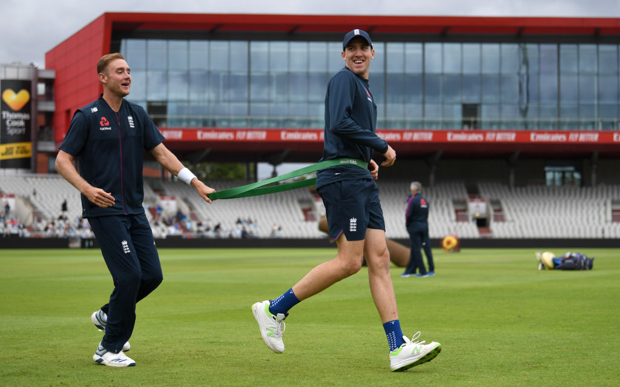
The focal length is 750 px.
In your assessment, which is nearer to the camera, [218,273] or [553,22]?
[218,273]

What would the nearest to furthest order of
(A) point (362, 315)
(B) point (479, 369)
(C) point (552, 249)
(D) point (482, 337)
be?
(B) point (479, 369), (D) point (482, 337), (A) point (362, 315), (C) point (552, 249)

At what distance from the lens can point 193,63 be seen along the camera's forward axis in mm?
54781

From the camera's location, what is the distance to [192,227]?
47.6m

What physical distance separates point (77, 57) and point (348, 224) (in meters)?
55.6

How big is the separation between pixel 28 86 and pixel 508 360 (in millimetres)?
58720

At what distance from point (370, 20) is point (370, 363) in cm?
4866

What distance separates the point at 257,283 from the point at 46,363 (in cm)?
961

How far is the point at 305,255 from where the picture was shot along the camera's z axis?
3222 cm

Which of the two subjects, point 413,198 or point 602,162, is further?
point 602,162

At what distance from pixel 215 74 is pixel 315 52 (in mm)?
7551

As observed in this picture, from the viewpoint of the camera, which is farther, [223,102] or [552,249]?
[223,102]

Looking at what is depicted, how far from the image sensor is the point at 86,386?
4.93 m

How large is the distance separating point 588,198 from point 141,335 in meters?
51.6

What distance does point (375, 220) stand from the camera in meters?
5.82

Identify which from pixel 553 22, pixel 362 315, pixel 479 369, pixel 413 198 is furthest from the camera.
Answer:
pixel 553 22

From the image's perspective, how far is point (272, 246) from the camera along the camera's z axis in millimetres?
44094

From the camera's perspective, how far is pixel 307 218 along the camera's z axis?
51188mm

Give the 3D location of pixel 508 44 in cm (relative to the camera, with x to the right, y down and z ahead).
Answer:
(1479, -1111, 5578)

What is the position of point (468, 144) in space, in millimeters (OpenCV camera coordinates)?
(11276, -3493, 53250)

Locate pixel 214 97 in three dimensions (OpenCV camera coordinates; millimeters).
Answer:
(-6975, -6997, 54344)

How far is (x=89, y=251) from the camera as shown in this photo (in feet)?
125

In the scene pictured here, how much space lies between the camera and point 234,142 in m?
52.1
